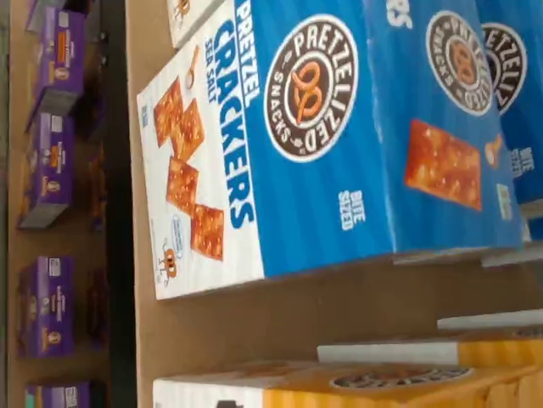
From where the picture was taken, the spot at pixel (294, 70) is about 212 mm away.
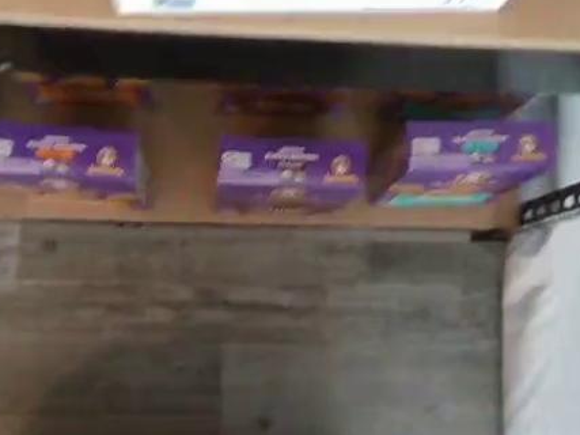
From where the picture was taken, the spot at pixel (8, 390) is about 978 mm away.
